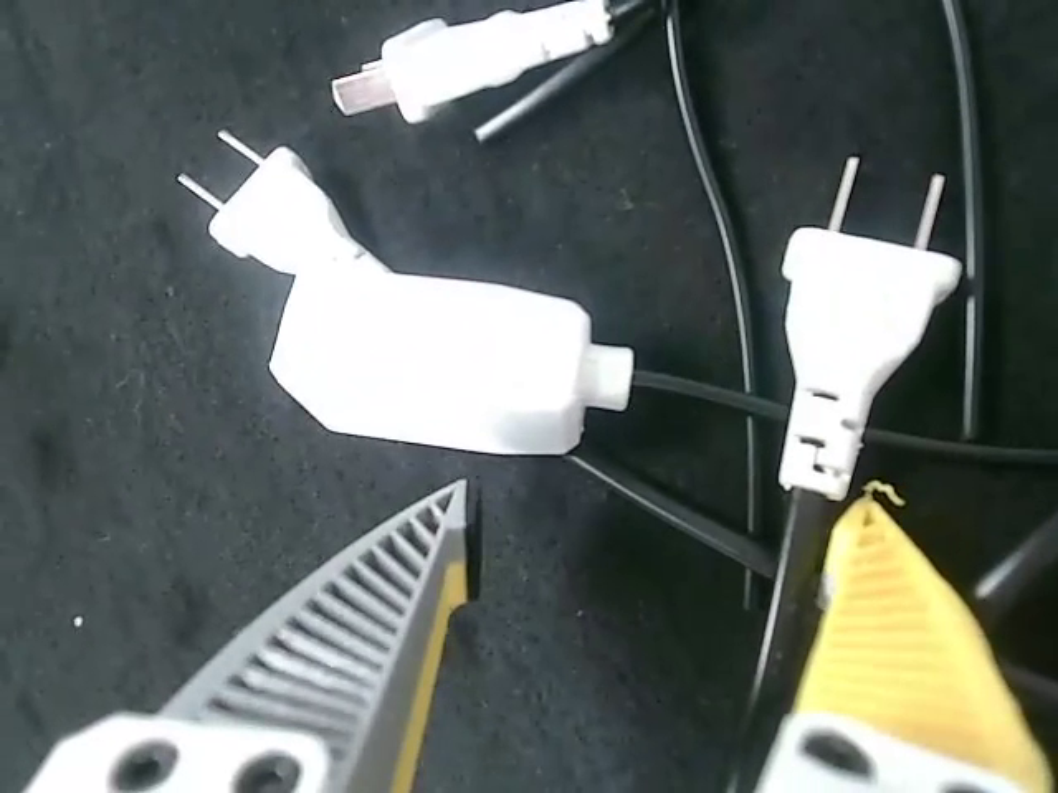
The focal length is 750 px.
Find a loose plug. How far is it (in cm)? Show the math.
Position in the image: (860, 298)
Edge pixels: (790, 293), (908, 355)
Apparent size = √((908 - 790)² + (355 - 293)²) = 133 px
Real size ≈ 2.0 cm
Distance = focal length · real size / apparent size = 750 · 2.0 / 133 = 11.3 cm
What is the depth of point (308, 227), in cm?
15.7
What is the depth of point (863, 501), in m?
0.12
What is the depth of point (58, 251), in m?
0.19
